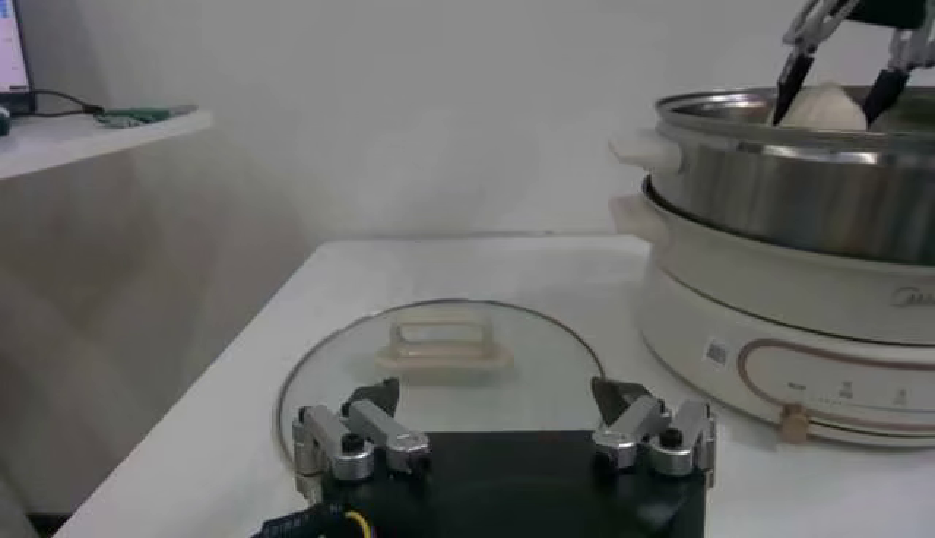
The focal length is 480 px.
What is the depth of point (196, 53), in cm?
67.6
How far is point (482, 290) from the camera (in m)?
0.592
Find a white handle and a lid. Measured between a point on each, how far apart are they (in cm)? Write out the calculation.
White handle: pixel (637, 221), depth ≈ 40.7 cm
Lid: pixel (494, 369), depth ≈ 44.3 cm
Difference in the image plane ≈ 17.8 cm
Depth difference = 44.3 - 40.7 = 3.6 cm
Total distance = √(difference in the image plane² + depth difference²) = √(17.8² + 3.6²) = 18.2 cm
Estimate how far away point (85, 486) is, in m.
1.083
